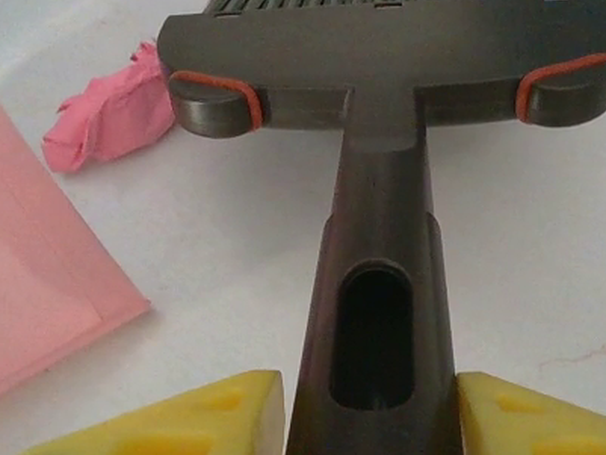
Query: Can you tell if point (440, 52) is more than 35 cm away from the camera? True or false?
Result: false
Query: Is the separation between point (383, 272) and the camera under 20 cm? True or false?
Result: true
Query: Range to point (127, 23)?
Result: 28.7 cm
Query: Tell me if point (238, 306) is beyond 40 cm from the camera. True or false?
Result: false
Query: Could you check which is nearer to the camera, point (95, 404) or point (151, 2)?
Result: point (95, 404)
